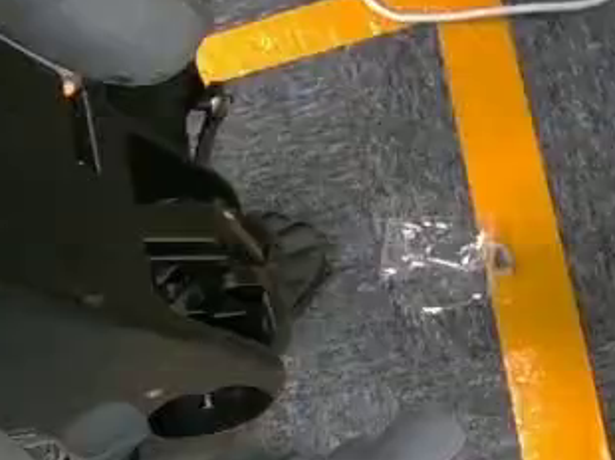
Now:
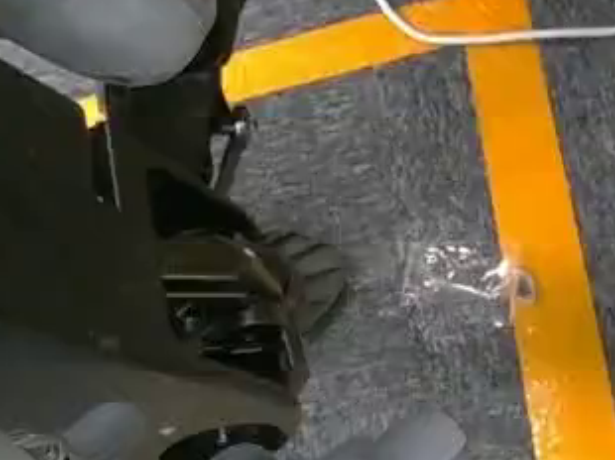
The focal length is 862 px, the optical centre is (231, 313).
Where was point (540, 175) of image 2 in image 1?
[513, 149]
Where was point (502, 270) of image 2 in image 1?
[479, 243]
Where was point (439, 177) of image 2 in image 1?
[414, 154]
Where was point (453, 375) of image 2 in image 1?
[433, 348]
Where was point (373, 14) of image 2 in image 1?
out of view
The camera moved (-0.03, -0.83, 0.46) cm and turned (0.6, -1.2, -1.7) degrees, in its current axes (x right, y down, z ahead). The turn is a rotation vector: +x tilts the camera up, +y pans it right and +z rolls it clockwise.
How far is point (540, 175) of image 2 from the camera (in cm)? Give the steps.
In image 1: (513, 149)
Lens distortion: small
Without the rotation = (513, 149) rotated by (-0.6, 1.2, 1.7) degrees = (537, 166)
Parallax in y = 166 - 175 = -9 px, too small to triangulate
Depth ≈ 63.5 cm
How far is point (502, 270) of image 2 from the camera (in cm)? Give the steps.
In image 1: (479, 243)
Lens distortion: small
Without the rotation = (479, 243) rotated by (-0.6, 1.2, 1.7) degrees = (500, 259)
Parallax in y = 259 - 270 = -11 px
Pixels from centre = 259 - 313 = -54 px
Depth = (focal length · move down - pixels from centre · move ahead) / parallax = (862 · (-0.83) - (-54) · 0.46) / (-11) = (-715.46 - (-24.84)) / (-11) = -690.62 / (-11) = 62.8 cm
